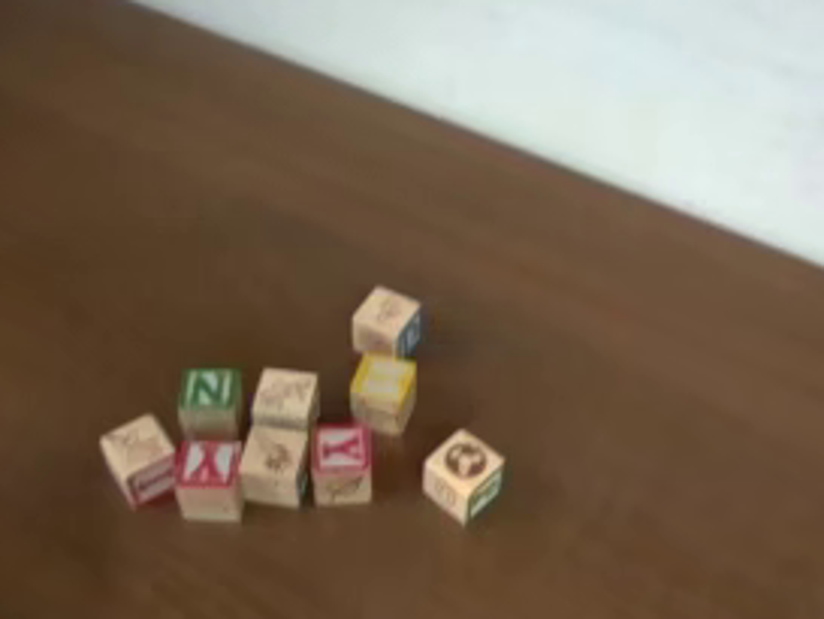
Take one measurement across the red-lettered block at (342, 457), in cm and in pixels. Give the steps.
Actual size ~ 4.0 cm
Edge pixels: (342, 427), (342, 502)
Size in the image = 502 - 427 = 75 px
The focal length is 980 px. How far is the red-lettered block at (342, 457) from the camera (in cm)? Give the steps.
Distance from the camera = focal length * actual size / size in the image = 980 * 4.0 / 75 = 52.3 cm
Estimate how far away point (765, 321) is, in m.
0.632
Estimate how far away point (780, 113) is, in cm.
61.5
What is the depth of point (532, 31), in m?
0.674
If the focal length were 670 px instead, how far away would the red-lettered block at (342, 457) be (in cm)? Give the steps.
Distance from the camera = focal length * actual size / size in the image = 670 * 4.0 / 75 = 35.7 cm
